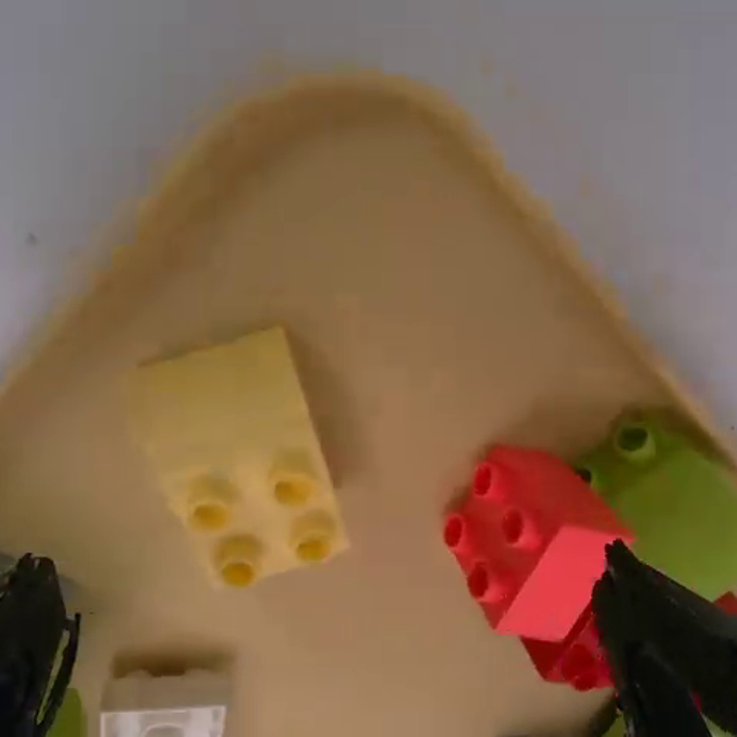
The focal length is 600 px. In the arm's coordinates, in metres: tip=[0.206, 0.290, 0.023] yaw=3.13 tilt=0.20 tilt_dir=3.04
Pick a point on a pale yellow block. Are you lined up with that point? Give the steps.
Pale yellow block: at (240, 452)
Spot straight below the gripper: (297, 490)
Gap right in the picture: about -0.010 m
Gap up in the picture: about 0.009 m
Picture right, in the arm's axes = (cos(yaw), sin(yaw)) = (cos(3.13), sin(3.13)) = (-1.000, 0.012)
Picture up, in the arm's axes = (-sin(yaw), cos(yaw)) = (-0.012, -1.000)
Move = gap right * picture right + gap up * picture up = -0.010 * (-1.000, 0.012) + 0.009 * (-0.012, -1.000) = (0.010, -0.009) m
Goal = tip + move = (0.206, 0.290) + (0.010, -0.009) = (0.216, 0.281) m
Distance to move = sqrt(0.010^2 + (-0.009)^2) = 0.013 m
Lined up (within 0.02 m)? 0.013 < 0.02, so yes
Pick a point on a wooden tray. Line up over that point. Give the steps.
Wooden tray: at (401, 247)
Spot straight below the gripper: (297, 490)
Gap right in the picture: about 0.026 m
Gap up in the picture: about 0.041 m
Picture right, in the arm's axes = (cos(yaw), sin(yaw)) = (cos(3.13), sin(3.13)) = (-1.000, 0.012)
Picture up, in the arm's axes = (-sin(yaw), cos(yaw)) = (-0.012, -1.000)
Move = gap right * picture right + gap up * picture up = 0.026 * (-1.000, 0.012) + 0.041 * (-0.012, -1.000) = (-0.026, -0.041) m
Goal = tip + move = (0.206, 0.290) + (-0.026, -0.041) = (0.180, 0.249) m
Distance to move = sqrt((-0.026)^2 + (-0.041)^2) = 0.049 m
Lined up to begin with (within 0.02 m)? 0.049 >= 0.02, so no
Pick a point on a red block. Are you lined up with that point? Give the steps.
Red block: at (532, 538)
Spot straight below the gripper: (297, 490)
Gap right in the picture: about 0.048 m
Gap up in the picture: about -0.013 m
Picture right, in the arm's axes = (cos(yaw), sin(yaw)) = (cos(3.13), sin(3.13)) = (-1.000, 0.012)
Picture up, in the arm's axes = (-sin(yaw), cos(yaw)) = (-0.012, -1.000)
Move = gap right * picture right + gap up * picture up = 0.048 * (-1.000, 0.012) + (-0.013) * (-0.012, -1.000) = (-0.048, 0.014) m
Goal = tip + move = (0.206, 0.290) + (-0.048, 0.014) = (0.158, 0.304) m
Distance to move = sqrt((-0.048)^2 + 0.014^2) = 0.050 m
Lined up (within 0.02 m)? 0.050 >= 0.02, so no
